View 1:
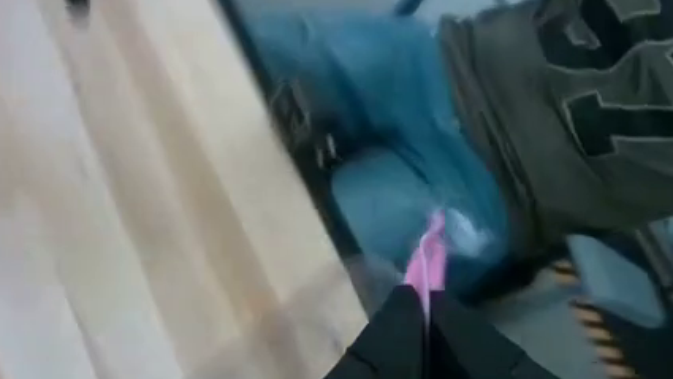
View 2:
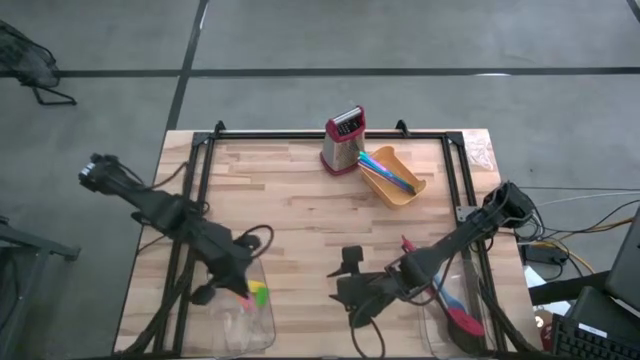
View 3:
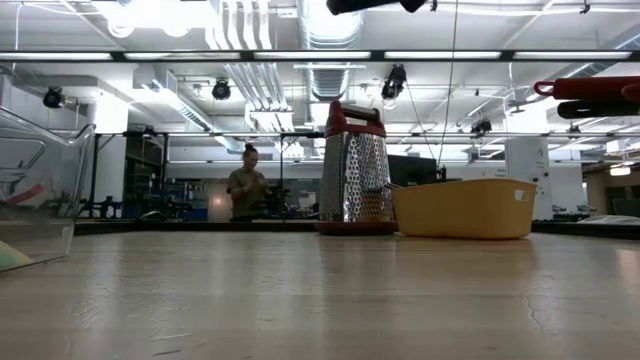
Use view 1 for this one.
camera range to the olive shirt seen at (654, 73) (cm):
63.8
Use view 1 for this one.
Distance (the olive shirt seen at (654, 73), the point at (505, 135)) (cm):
20.1
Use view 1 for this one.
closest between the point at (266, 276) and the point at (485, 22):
point at (266, 276)
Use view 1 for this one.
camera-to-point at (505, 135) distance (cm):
72.3
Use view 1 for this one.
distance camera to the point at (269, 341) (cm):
36.4
